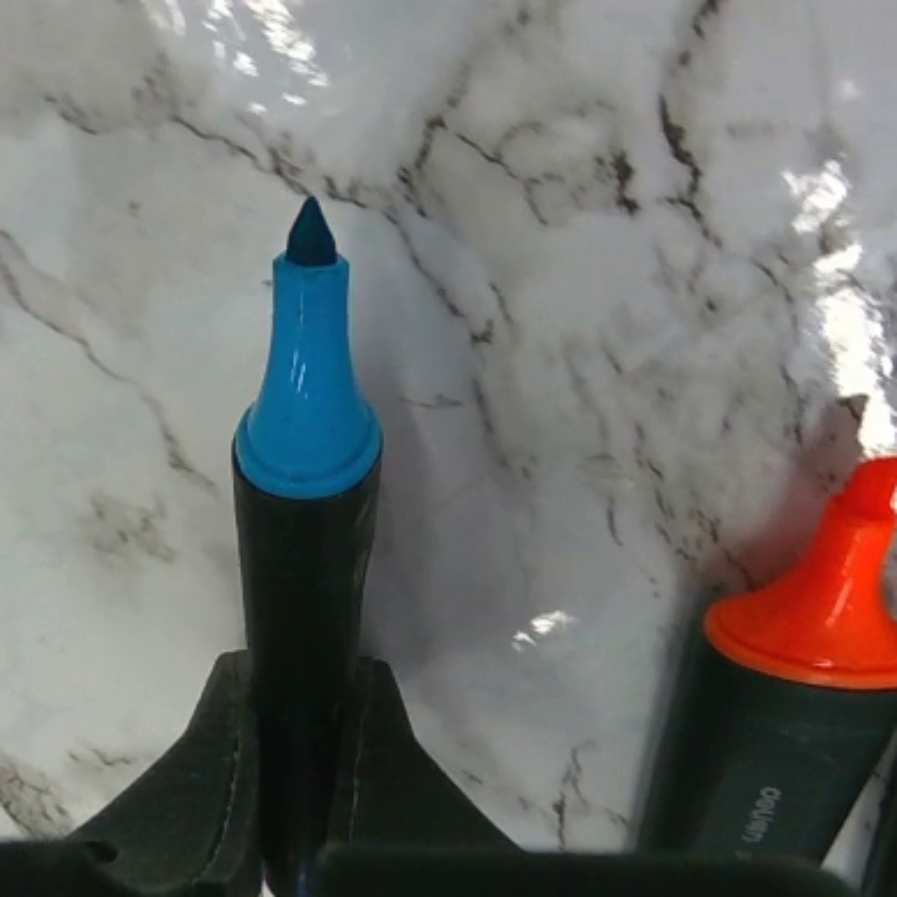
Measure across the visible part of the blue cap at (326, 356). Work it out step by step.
Actual span ≈ 2.3 cm
Endpoints: (297, 497), (346, 264)
Apparent span = sqrt((346 - 297)^2 + (497 - 264)^2) = 238 px
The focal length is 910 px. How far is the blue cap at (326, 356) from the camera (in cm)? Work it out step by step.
Depth = focal length * actual span / apparent span = 910 * 2.3 / 238 = 8.8 cm
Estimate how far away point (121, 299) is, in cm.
12.5
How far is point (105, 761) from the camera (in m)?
0.181
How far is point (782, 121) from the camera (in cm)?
9.5
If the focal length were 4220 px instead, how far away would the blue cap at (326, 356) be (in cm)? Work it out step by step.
Depth = focal length * actual span / apparent span = 4220 * 2.3 / 238 = 40.8 cm
